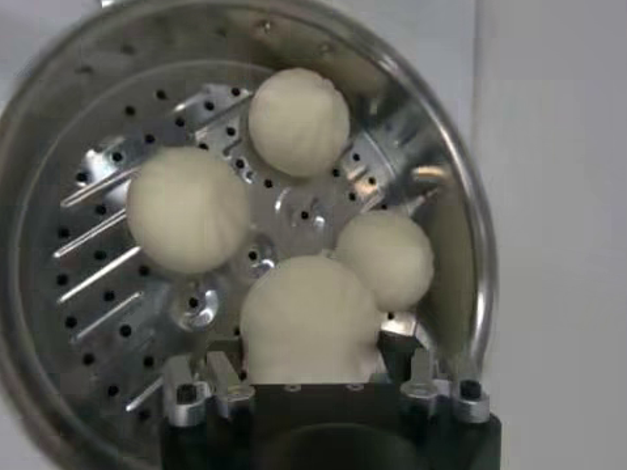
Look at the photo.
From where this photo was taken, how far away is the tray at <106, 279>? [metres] 0.253 m
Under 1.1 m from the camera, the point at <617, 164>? yep
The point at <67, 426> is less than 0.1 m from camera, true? nope
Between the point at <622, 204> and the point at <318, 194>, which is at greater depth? the point at <622, 204>
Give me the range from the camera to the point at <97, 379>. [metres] 0.238 m
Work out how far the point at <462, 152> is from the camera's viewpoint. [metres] 0.311 m
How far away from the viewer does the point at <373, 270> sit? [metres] 0.298 m
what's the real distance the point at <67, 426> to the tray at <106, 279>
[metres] 0.084 m
